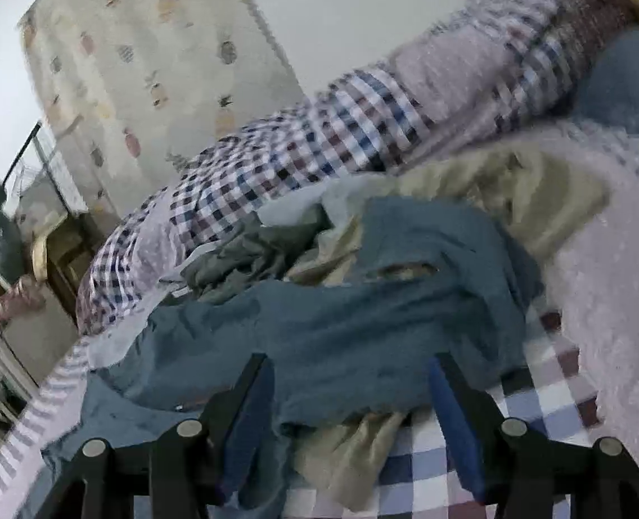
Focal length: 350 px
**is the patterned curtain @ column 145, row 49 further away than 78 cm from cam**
yes

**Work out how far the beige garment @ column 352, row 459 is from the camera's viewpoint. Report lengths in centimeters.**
21

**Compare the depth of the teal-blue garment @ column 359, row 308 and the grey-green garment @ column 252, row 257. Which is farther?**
grey-green garment

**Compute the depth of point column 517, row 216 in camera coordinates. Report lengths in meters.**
0.33

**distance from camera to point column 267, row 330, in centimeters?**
38

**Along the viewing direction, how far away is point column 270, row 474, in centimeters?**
23

